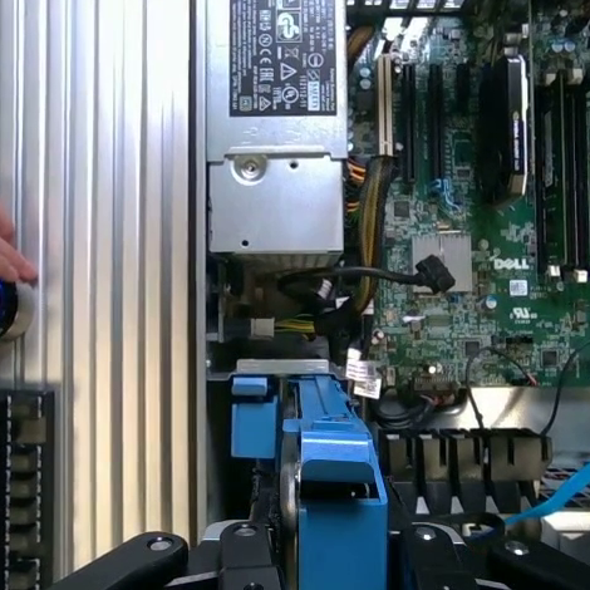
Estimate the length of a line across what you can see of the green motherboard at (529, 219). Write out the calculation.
Physical size ≈ 23.4 cm
Opposite edges: (529, 28), (529, 369)
Size in the image = 369 - 28 = 341 px
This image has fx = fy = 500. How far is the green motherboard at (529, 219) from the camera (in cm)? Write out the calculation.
Depth = focal length · physical size / size in the image = 500 · 23.4 / 341 = 34.3 cm
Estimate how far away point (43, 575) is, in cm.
38.0
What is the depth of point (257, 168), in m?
0.233
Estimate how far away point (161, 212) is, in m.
0.404
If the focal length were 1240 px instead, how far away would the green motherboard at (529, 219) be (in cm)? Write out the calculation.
Depth = focal length · physical size / size in the image = 1240 · 23.4 / 341 = 85.1 cm
